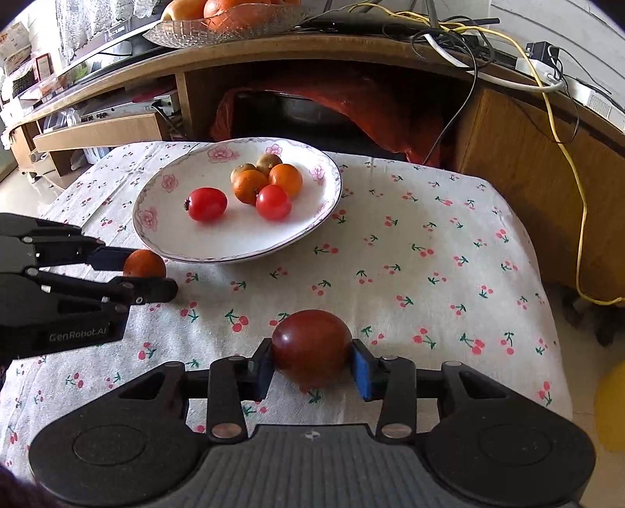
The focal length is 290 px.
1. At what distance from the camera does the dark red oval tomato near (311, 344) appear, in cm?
Approximately 12.2 cm.
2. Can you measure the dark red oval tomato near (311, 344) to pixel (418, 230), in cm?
Approximately 16.3 cm.
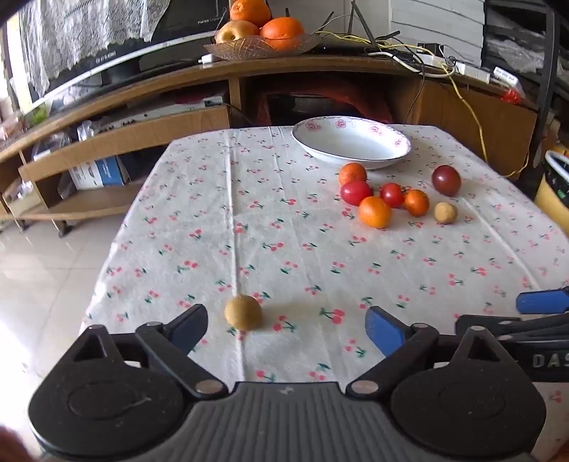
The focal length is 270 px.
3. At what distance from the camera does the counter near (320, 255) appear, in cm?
Approximately 23.3 cm.
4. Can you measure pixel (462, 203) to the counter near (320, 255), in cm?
Approximately 22.1 cm.
